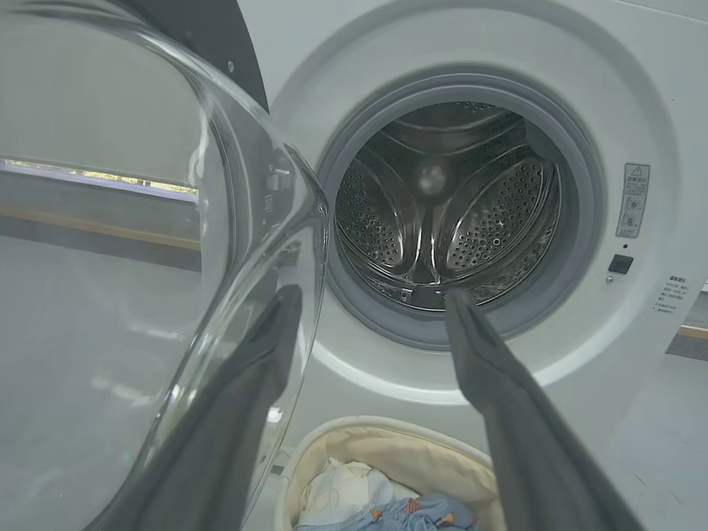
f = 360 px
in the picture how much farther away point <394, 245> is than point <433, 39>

Estimated 18.2 in.

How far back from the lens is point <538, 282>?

17.5 in from the camera.

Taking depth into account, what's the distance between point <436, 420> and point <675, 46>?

About 20.0 in, straight-line.

